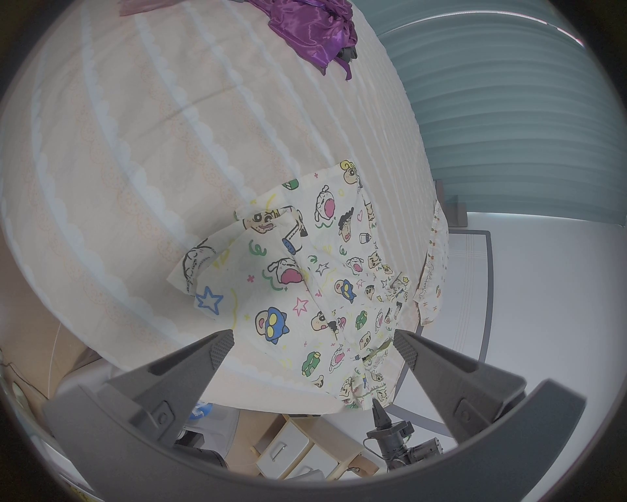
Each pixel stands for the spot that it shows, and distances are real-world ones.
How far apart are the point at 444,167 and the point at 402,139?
1.044 m

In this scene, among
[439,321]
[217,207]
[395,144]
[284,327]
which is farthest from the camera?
[439,321]

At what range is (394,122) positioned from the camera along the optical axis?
0.484 metres

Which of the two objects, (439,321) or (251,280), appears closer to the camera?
(251,280)

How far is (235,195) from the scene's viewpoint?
0.537 feet

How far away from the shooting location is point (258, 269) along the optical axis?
0.558 ft

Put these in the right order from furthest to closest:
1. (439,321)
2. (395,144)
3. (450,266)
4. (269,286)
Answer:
(450,266) → (439,321) → (395,144) → (269,286)

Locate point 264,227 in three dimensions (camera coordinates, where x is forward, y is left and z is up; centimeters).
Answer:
(17.4, 5.0, 2.5)

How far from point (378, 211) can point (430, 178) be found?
94.0 cm

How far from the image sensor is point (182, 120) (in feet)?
0.373

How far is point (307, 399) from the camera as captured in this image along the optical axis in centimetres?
25.6

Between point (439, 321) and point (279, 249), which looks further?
point (439, 321)

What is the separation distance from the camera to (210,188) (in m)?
0.145

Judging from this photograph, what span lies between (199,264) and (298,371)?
0.213m

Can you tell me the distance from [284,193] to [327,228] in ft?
0.270

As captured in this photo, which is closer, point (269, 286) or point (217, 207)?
point (217, 207)

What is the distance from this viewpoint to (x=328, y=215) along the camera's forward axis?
9.43 inches

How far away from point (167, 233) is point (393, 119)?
0.718m

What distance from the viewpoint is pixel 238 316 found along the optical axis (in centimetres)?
15.7

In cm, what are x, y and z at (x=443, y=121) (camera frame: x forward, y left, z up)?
(85.6, -97.2, 96.2)

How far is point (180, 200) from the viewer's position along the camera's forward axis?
127mm

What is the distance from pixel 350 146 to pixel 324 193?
143 millimetres

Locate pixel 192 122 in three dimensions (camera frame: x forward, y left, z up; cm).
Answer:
(12.1, 12.0, 12.9)
